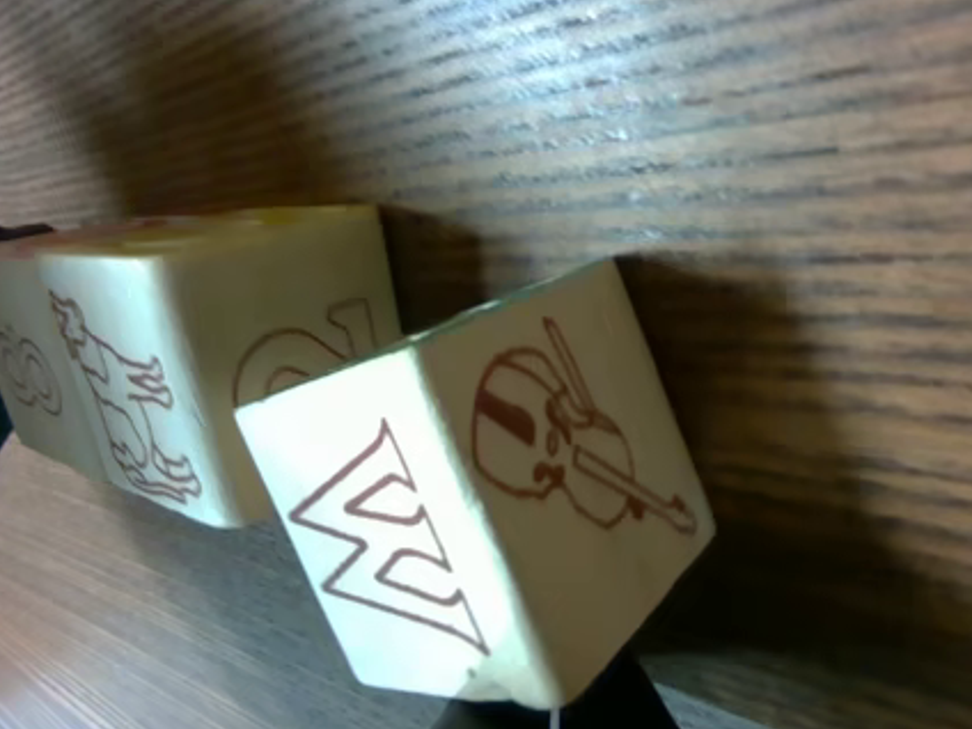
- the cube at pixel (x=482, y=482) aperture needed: 39 mm.
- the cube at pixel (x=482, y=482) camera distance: 57 mm.
